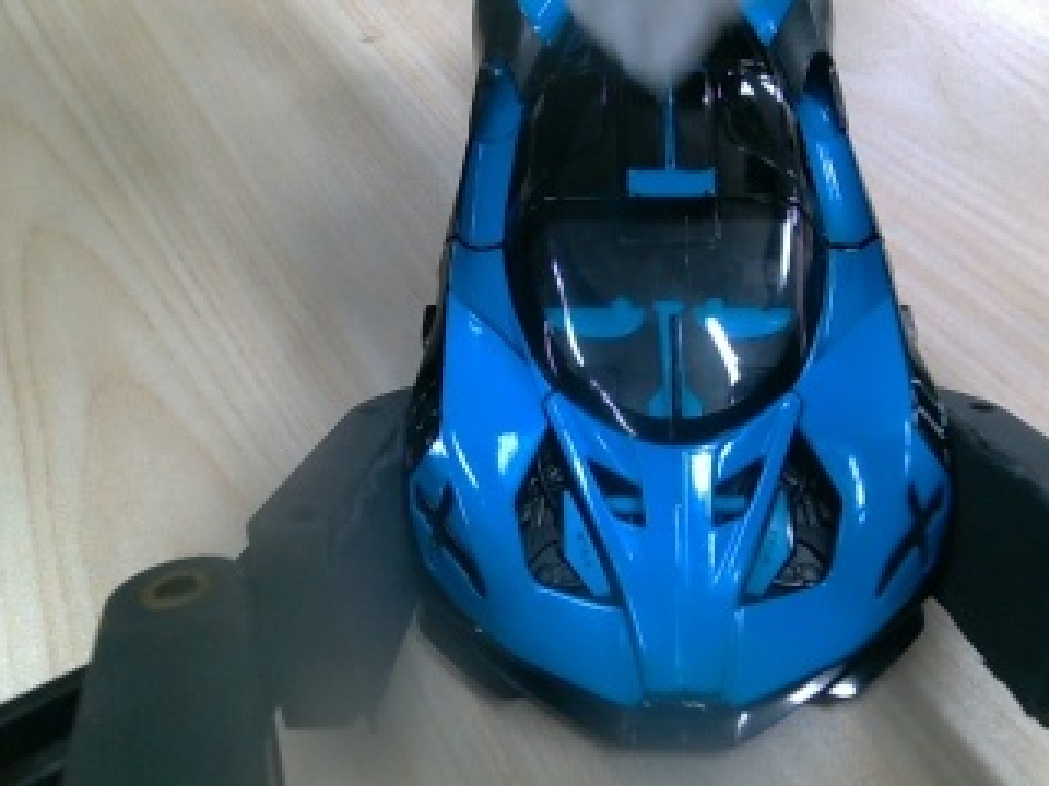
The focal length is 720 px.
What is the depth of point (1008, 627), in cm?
6.9
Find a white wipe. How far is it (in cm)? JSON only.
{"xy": [657, 34], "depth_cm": 9.6}
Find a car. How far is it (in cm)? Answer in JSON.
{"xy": [676, 447], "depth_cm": 8.7}
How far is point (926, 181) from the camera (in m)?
0.14
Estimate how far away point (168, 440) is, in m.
0.11
